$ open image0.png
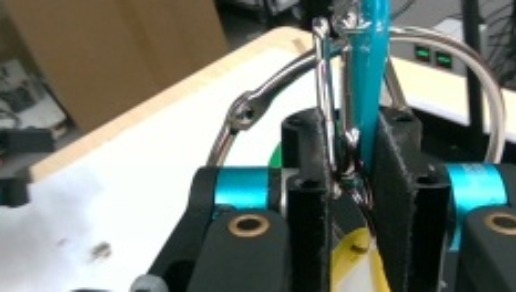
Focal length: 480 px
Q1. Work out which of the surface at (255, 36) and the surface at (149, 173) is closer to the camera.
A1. the surface at (149, 173)

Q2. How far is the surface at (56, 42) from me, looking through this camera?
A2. 182.4 centimeters

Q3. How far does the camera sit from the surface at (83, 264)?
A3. 44.8 centimeters

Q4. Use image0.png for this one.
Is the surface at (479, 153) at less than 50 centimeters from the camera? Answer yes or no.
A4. yes

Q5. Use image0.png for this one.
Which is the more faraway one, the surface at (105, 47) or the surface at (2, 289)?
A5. the surface at (105, 47)

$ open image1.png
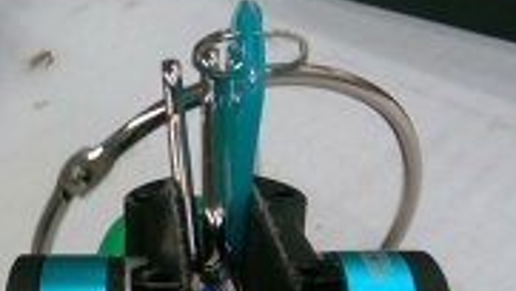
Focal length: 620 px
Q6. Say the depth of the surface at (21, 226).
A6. 27.7 centimeters

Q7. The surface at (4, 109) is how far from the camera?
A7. 36.3 centimeters

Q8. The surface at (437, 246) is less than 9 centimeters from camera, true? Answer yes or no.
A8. no

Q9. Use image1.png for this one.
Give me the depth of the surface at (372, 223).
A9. 23.4 centimeters

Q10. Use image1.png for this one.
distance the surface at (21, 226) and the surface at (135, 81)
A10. 11.2 centimeters

